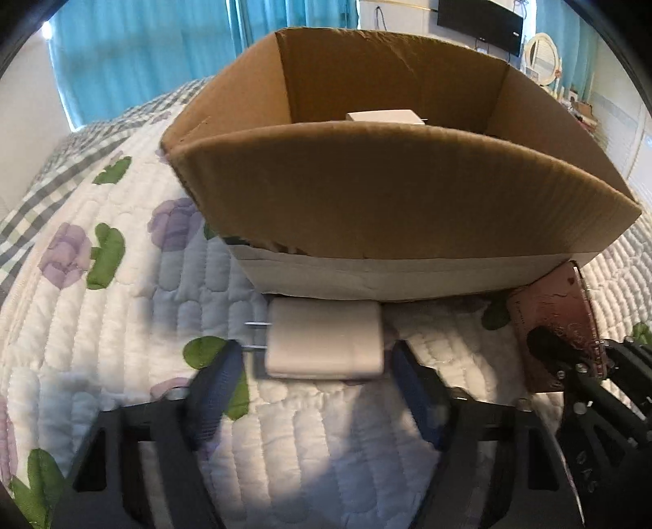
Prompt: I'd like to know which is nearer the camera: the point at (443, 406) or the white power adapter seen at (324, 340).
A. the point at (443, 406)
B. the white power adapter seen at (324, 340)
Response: A

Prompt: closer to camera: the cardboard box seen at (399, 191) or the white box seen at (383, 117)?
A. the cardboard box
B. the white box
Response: A

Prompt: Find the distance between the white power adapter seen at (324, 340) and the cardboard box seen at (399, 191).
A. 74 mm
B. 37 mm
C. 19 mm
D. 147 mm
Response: A

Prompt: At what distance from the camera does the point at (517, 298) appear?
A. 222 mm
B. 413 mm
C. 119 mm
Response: C

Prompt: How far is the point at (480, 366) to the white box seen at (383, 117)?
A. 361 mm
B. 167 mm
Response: B

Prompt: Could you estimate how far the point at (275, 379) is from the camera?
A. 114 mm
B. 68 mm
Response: A

